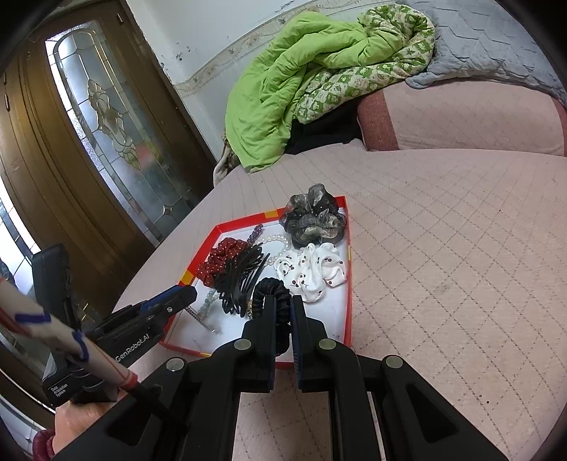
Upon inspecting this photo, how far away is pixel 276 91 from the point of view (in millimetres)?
585

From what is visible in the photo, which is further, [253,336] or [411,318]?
[411,318]

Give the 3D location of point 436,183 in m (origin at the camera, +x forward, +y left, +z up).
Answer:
(0.307, -0.283, 0.110)

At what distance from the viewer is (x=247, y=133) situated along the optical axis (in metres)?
0.639

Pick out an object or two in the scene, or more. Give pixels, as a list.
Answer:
- black hair tie [269,287]

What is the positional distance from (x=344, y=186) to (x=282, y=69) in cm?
46.2

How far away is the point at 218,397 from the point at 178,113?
4.223 feet

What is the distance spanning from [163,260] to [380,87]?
75.5 cm

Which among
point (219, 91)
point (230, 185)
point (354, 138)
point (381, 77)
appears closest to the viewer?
point (381, 77)

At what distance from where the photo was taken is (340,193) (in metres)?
0.406

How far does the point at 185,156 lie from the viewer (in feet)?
3.355

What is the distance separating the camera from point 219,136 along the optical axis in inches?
44.87

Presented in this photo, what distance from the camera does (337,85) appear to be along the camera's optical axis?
0.478 m

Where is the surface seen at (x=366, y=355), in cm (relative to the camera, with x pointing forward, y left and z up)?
(17.3, -8.2, -10.4)

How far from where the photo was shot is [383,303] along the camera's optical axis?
20.9 centimetres

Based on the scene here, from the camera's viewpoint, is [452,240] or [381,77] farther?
[381,77]

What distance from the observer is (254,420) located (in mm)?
157

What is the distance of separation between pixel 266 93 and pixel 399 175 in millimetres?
504
